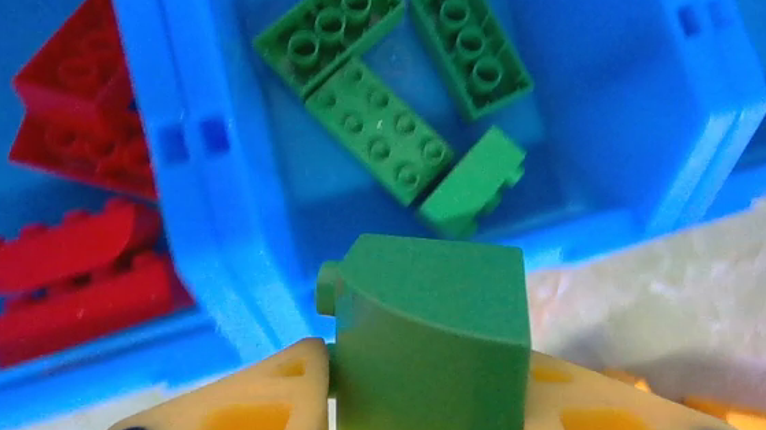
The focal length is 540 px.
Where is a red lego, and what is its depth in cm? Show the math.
Pixel: (88, 241)
Edges: (60, 225), (76, 274)
Apparent size = sqrt((76 - 60)**2 + (274 - 225)**2) = 52 px
Real size ~ 2.0 cm
Depth = focal length * real size / apparent size = 540 * 2.0 / 52 = 20.8 cm
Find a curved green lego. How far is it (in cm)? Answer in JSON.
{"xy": [432, 352], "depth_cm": 7.1}
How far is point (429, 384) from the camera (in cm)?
7.2
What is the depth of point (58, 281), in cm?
20.2
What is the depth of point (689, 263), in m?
0.269
